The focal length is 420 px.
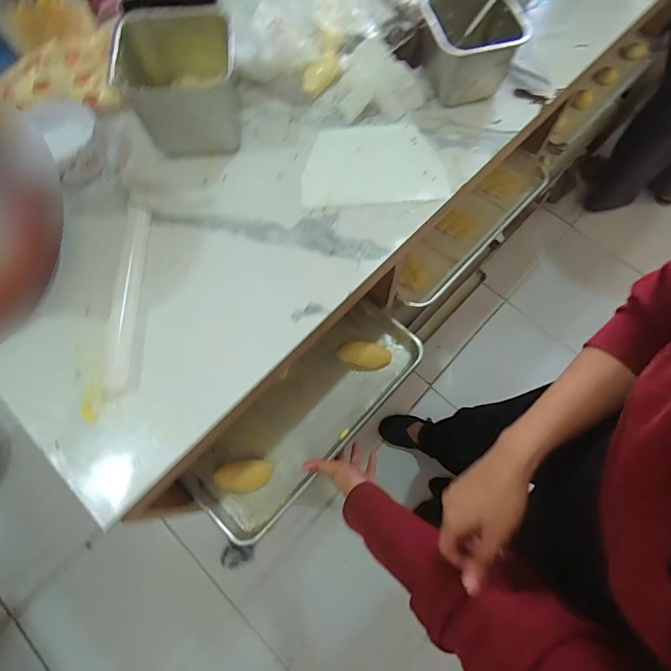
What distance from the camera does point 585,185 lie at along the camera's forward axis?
1534 millimetres

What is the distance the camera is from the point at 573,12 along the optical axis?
0.651m

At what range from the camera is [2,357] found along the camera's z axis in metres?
0.462

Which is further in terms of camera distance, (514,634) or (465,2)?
(465,2)

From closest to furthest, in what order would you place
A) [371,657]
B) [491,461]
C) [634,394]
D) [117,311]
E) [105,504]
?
[634,394], [491,461], [105,504], [117,311], [371,657]

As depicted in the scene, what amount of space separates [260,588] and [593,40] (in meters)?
1.370

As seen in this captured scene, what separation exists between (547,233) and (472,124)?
44.52 inches

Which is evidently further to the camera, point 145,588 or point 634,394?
point 145,588

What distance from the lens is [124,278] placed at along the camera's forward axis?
51.0 centimetres

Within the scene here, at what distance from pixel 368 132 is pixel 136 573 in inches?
47.30

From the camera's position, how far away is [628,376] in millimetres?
356

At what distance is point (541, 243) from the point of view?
1531 mm

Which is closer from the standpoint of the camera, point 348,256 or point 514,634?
point 514,634

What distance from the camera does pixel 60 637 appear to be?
3.611ft

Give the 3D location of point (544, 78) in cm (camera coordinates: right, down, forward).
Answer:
(30.5, -37.5, 59.4)

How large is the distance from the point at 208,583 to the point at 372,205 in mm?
1074

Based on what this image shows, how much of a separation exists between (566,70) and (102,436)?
790mm

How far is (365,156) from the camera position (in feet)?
1.811

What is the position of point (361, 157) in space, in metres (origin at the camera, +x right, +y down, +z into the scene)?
(0.036, -0.237, 0.552)

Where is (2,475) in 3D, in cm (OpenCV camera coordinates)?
(-92.6, 39.0, 119.4)

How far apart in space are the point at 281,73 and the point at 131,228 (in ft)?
0.994

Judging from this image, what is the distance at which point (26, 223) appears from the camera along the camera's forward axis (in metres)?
0.519

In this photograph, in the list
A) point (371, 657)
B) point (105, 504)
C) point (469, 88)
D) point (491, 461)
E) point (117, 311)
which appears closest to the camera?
point (491, 461)
